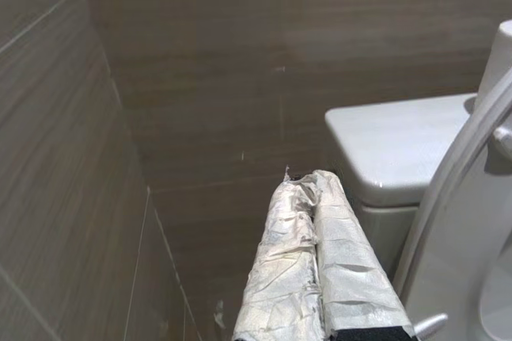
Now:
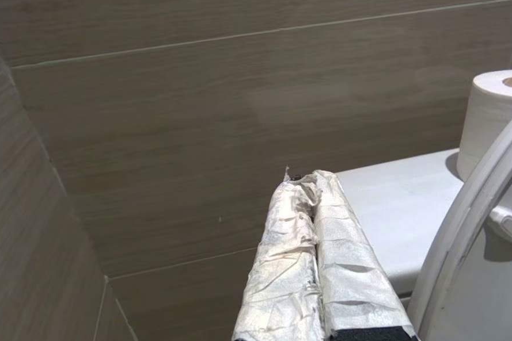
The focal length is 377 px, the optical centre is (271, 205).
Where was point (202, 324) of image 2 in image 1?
[226, 241]
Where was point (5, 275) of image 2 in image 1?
[85, 164]
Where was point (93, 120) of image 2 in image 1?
[150, 40]
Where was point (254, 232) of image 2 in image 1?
[282, 160]
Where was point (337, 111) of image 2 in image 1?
[370, 50]
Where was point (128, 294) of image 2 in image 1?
[166, 206]
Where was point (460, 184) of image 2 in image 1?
[474, 121]
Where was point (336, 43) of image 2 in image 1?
out of view
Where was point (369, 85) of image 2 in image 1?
[402, 27]
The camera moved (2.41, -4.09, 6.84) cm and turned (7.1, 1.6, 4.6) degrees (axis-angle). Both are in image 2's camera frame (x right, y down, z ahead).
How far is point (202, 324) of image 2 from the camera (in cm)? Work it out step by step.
Match in image 1: (226, 241)
Lens distortion: small
Corrected for the turn = (226, 241) rotated by (-7.1, -1.6, -4.6) degrees = (219, 293)
Disparity in y = 293 − 324 = -31 px
Pixels from centre = 293 − 205 = 88 px
Depth = (focal length × move down − pixels from centre × move ahead) / disparity = (377 × (-4.09) − 88 × 6.84) / (-31) = (-1541.93 − 601.92) / (-31) = -2143.85 / (-31) = 69.2 cm
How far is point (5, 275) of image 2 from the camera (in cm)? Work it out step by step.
Match in image 1: (85, 164)
Lens distortion: small
Corrected for the turn = (85, 164) rotated by (-7.1, -1.6, -4.6) degrees = (72, 226)
Disparity in x = 72 − 5 = 67 px
Pixels from centre = 72 − 271 = -199 px
Depth = (focal length × move right − pixels from centre × move ahead) / disparity = (377 × 2.41 − (-199) × 6.84) / 67 = (908.57 − (-1361.16)) / 67 = 2269.73 / 67 = 33.9 cm
